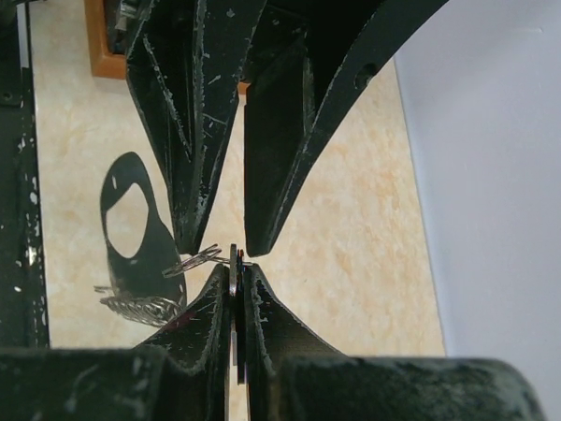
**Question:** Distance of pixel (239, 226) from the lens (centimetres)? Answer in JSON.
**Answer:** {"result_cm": 57.0}

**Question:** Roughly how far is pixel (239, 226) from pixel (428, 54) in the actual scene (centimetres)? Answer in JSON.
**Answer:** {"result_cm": 59.4}

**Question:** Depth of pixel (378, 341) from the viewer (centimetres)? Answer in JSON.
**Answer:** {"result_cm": 71.0}

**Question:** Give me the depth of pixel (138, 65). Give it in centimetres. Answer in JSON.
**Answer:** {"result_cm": 15.5}

